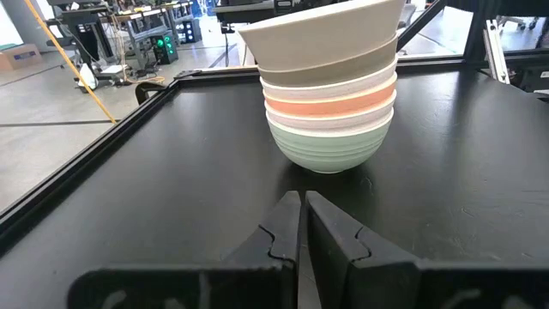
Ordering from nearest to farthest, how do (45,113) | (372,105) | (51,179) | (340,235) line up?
(340,235) → (372,105) → (51,179) → (45,113)

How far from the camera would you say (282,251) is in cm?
6.2

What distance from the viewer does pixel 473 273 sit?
0.034 meters

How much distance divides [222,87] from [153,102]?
6.68 inches

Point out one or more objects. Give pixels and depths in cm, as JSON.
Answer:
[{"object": "salmon pink bowl", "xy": [329, 106], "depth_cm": 25.1}, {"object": "olive-grey bowl", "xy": [329, 69], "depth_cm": 23.8}]

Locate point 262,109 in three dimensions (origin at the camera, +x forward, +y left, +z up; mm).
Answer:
(545, 29, 93)

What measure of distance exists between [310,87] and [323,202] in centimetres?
18.0

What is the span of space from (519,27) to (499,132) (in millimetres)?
4225

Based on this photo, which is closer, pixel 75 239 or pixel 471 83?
pixel 75 239

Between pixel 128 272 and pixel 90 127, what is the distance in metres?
2.899

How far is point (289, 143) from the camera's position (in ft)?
0.940

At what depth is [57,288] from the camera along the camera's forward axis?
0.789 ft

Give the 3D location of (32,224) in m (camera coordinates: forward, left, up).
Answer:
(0.315, 0.280, -0.077)

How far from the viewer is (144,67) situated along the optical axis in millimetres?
3598

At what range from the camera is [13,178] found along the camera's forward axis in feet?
5.962

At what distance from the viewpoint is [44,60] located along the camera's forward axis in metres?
4.487

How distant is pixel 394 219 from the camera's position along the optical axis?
10.89 inches

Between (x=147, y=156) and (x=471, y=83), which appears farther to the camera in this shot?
(x=471, y=83)
